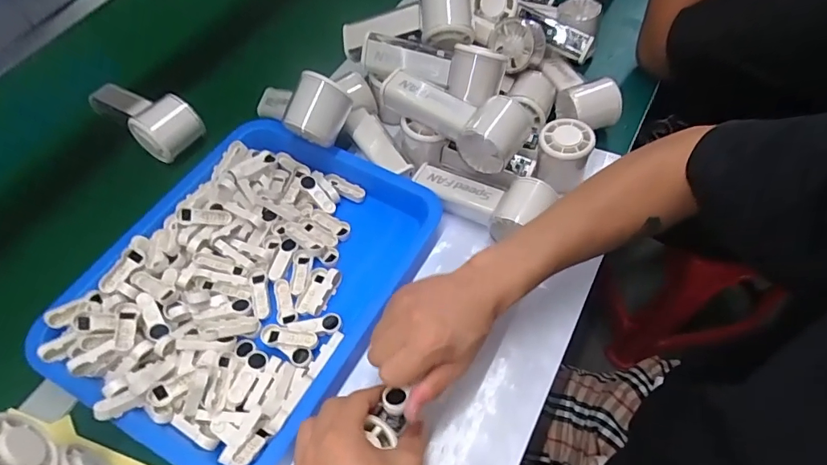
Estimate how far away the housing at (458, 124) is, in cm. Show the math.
Opposite edges: (394, 71), (513, 156)
Real size ≈ 15.0 cm
Size in pixels = sqrt((513 - 394)^2 + (156 - 71)^2) = 146 px
Focal length ≈ 470 px
Depth = focal length * real size / size in pixels = 470 * 15.0 / 146 = 48.3 cm
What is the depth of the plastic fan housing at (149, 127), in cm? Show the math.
Opposite edges: (106, 84), (187, 148)
Real size ≈ 12.3 cm
Size in pixels = sqrt((187 - 106)^2 + (148 - 84)^2) = 103 px
Depth = focal length * real size / size in pixels = 470 * 12.3 / 103 = 56.1 cm
